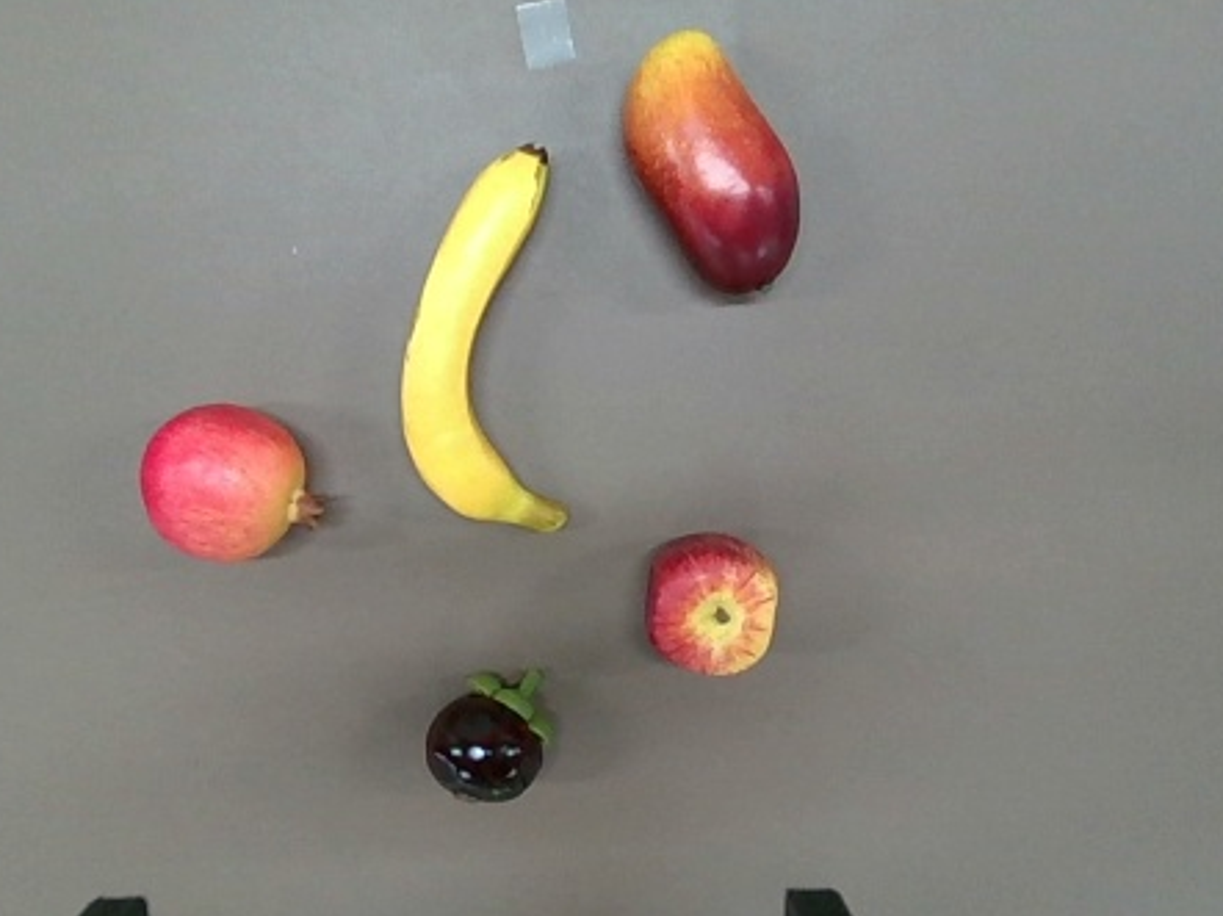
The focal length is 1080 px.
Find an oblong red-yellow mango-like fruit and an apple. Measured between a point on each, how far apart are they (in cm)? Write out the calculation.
Oblong red-yellow mango-like fruit: pixel (709, 156), depth: about 47.4 cm
Apple: pixel (715, 585), depth: about 51.0 cm
Gap in the image plane: about 19.3 cm
Depth gap = 51.0 - 47.4 = 3.6 cm
Straight-line distance = sqrt(gap in the image plane^2 + depth gap^2) = sqrt(19.3^2 + 3.6^2) = 19.6 cm
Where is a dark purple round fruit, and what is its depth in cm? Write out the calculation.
Position in the image: (482, 748)
Opposite edges: (430, 725), (534, 777)
Size in pixels = sqrt((534 - 430)^2 + (777 - 725)^2) = 116 px
Real size: about 6.0 cm
Distance from the camera = focal length * real size / size in pixels = 1080 * 6.0 / 116 = 55.9 cm
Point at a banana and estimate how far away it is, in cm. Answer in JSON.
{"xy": [457, 460], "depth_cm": 52.7}
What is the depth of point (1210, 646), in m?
0.582
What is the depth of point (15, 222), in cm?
53.2
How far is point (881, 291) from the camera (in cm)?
54.0
